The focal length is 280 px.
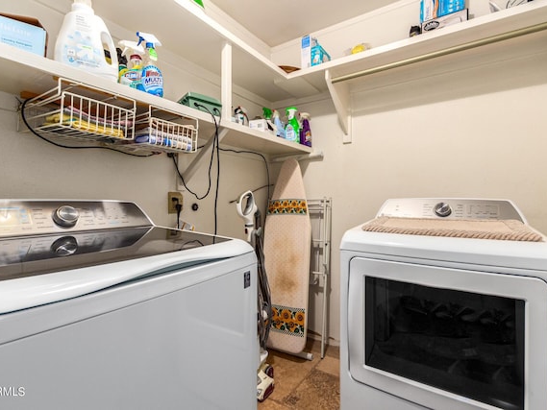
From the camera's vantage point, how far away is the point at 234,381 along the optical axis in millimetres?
867

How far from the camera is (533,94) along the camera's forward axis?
1618 millimetres

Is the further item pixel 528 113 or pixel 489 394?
pixel 528 113

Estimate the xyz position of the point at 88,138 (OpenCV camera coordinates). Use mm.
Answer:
(-768, -276, 1129)

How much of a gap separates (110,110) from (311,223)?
5.56 ft

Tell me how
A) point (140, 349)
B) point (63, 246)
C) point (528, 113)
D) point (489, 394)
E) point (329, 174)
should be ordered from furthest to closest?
point (329, 174)
point (528, 113)
point (489, 394)
point (63, 246)
point (140, 349)

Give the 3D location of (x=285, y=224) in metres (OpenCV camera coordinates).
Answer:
(0.09, 0.16, 2.25)

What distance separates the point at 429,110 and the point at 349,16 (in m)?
0.92

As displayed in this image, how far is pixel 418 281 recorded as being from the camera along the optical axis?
3.30 feet

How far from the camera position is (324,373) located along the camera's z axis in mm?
1891

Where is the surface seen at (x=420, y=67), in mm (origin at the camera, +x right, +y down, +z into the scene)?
(994, -931, 1906)

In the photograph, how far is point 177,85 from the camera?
1.69 m

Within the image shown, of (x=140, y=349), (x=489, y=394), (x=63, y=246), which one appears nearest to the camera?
(x=140, y=349)

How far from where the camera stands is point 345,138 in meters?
2.19

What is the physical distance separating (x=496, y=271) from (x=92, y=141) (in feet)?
5.39

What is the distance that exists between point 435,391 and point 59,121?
161 centimetres

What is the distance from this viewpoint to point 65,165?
1.19 meters

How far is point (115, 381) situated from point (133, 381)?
4cm

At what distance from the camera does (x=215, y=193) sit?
6.40 ft

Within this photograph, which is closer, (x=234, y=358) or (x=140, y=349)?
(x=140, y=349)

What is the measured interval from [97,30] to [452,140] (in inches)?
78.4

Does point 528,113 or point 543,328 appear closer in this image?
point 543,328

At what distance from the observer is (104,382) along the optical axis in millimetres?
543
